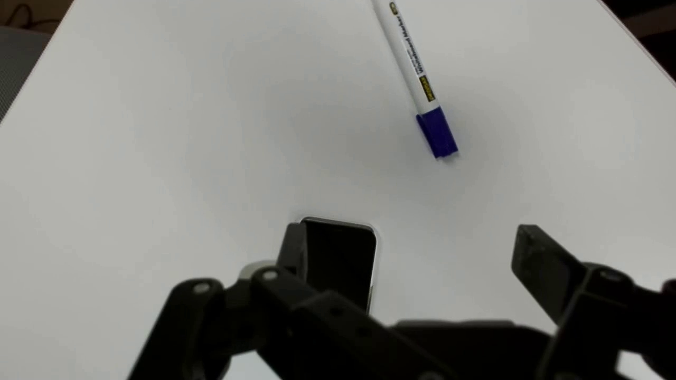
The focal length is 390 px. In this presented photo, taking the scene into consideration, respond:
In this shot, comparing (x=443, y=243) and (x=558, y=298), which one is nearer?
(x=558, y=298)

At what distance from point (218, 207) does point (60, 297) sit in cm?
22.2

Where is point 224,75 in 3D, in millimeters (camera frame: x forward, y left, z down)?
(328, 98, -99)

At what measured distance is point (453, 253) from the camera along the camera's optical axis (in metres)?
0.334

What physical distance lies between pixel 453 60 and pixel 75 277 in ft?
1.404

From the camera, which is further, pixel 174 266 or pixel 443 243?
pixel 174 266

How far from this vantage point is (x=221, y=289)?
0.109 meters

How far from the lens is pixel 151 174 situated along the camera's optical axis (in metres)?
0.364

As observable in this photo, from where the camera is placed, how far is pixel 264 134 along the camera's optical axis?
33.6 cm

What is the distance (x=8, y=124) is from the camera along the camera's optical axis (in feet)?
1.238

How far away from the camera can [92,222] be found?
38.9 centimetres

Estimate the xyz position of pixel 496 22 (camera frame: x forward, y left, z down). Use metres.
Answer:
(0.284, -0.115, -0.124)

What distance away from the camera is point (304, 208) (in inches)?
13.65

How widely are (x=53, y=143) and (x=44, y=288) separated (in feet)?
0.542

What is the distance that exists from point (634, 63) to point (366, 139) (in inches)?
7.84

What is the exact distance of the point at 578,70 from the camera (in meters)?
0.283

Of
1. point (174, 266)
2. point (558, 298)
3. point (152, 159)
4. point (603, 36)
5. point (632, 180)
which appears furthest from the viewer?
point (174, 266)
